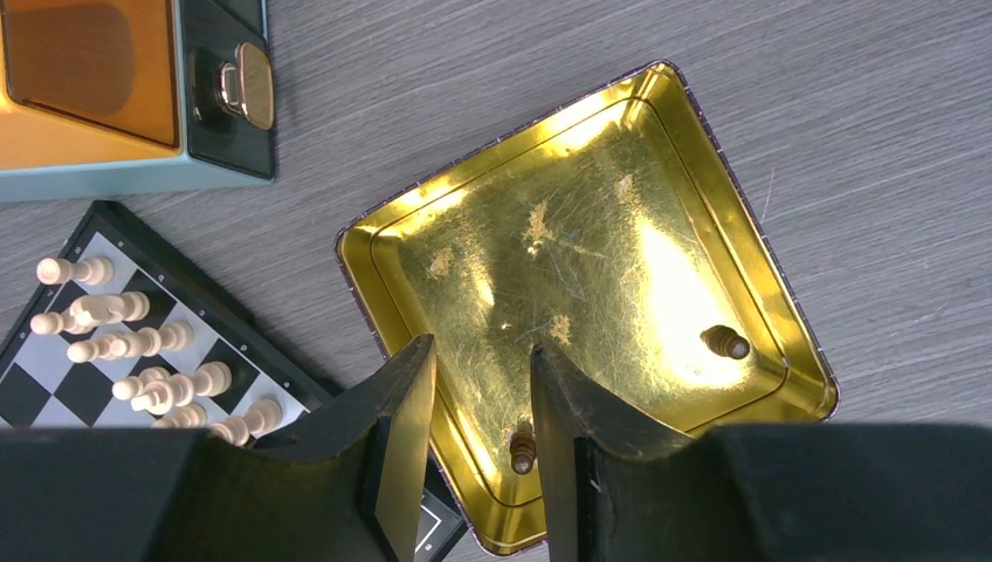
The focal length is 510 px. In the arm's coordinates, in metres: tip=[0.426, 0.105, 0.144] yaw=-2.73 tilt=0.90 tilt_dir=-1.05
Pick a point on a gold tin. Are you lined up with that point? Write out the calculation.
Gold tin: at (577, 239)
Going straight down, the gripper lands at: (516, 324)
Offset right in the image ≈ 0.033 m
Offset up in the image ≈ 0.046 m
Image right, in the arm's axes = (cos(yaw), sin(yaw)) = (cos(-2.73), sin(-2.73)) = (-0.916, -0.400)
Image up, in the arm's axes = (-sin(yaw), cos(yaw)) = (0.400, -0.916)
Move = offset right × image right + offset up × image up = 0.033 × (-0.916, -0.400) + 0.046 × (0.400, -0.916) = (-0.012, -0.055) m
Target = tip + move = (0.426, 0.105) + (-0.012, -0.055) = (0.414, 0.050) m
Length of the move = √((-0.012)² + (-0.055)²) = 0.056 m
Lined up (within 0.02 m)? 0.056 ≥ 0.02, so no
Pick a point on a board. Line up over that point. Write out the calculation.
Board: at (56, 395)
Going straight down, the gripper lands at: (516, 324)
Offset right in the image ≈ -0.269 m
Offset up in the image ≈ -0.041 m
Image right, in the arm's axes = (cos(yaw), sin(yaw)) = (cos(-2.73), sin(-2.73)) = (-0.916, -0.400)
Image up, in the arm's axes = (-sin(yaw), cos(yaw)) = (0.400, -0.916)
Move = offset right × image right + offset up × image up = -0.269 × (-0.916, -0.400) + (-0.041) × (0.400, -0.916) = (0.230, 0.145) m
Target = tip + move = (0.426, 0.105) + (0.230, 0.145) = (0.656, 0.250) m
Length of the move = √(0.230² + 0.145²) = 0.272 m
Lined up to begin with (within 0.02 m)? 0.272 ≥ 0.02, so no
